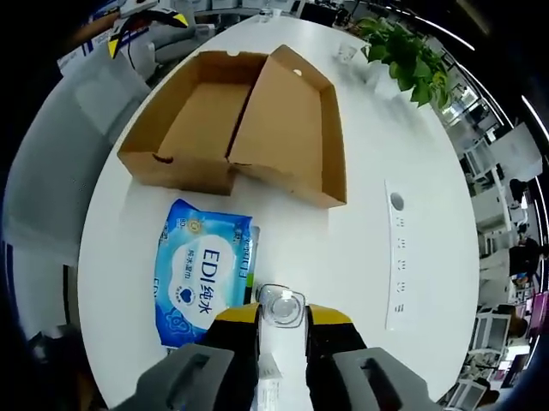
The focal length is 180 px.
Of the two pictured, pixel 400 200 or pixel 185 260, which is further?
pixel 400 200

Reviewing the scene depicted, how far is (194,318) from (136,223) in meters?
0.163

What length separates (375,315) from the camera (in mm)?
248

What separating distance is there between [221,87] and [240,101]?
7.4 centimetres

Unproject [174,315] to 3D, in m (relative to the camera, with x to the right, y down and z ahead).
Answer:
(-0.124, 0.111, 0.161)

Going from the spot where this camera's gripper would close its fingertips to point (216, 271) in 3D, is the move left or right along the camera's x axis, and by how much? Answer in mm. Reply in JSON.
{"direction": "left", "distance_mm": 84}

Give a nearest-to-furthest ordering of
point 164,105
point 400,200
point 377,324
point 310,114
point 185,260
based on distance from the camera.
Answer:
point 185,260 < point 164,105 < point 377,324 < point 310,114 < point 400,200

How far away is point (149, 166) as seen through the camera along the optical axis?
0.558 ft

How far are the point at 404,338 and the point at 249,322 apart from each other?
366mm

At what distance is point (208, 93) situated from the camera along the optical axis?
0.294 meters

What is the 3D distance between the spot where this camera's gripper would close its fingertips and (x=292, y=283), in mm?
113

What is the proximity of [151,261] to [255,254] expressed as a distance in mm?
151

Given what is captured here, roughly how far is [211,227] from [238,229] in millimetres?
32

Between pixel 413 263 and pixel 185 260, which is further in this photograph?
pixel 413 263

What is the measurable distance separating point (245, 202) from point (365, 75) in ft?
2.125

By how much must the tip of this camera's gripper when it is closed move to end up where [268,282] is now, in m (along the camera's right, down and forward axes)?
(-0.030, 0.029, 0.102)

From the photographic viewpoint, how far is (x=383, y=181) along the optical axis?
32.6 cm

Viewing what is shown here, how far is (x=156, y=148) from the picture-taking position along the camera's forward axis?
23.3 cm

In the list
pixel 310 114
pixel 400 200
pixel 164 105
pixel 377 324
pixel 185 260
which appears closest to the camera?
pixel 185 260

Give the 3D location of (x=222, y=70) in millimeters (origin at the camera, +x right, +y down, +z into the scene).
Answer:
(-130, -325, 279)

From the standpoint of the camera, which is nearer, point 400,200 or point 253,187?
point 253,187

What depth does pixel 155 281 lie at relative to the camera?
0.167 metres

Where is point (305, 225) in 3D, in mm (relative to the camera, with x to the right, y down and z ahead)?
(34, 9, 263)

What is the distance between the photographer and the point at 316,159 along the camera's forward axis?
0.277m

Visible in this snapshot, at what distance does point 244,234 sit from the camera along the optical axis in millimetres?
201

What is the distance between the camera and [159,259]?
17.7 centimetres

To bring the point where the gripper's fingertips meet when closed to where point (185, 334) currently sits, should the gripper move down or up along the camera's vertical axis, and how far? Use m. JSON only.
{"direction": "down", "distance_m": 0.078}
